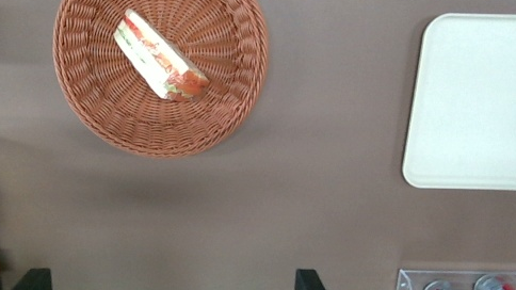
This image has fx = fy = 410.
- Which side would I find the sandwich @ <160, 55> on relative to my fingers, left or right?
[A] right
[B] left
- B
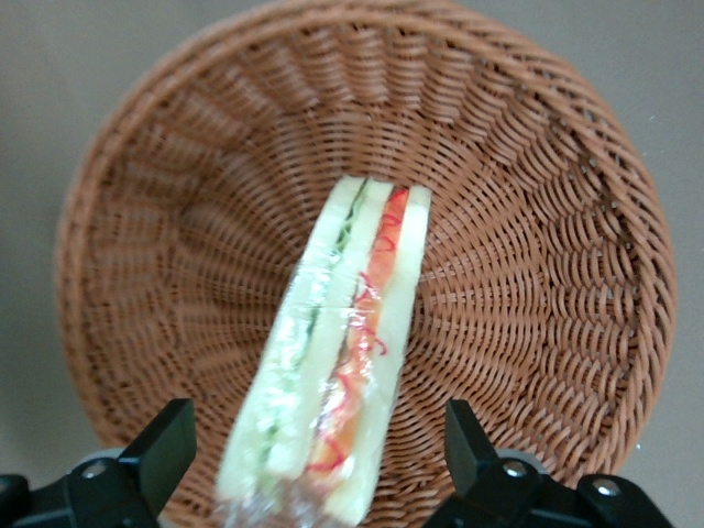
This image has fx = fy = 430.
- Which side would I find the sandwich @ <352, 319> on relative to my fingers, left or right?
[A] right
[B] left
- A
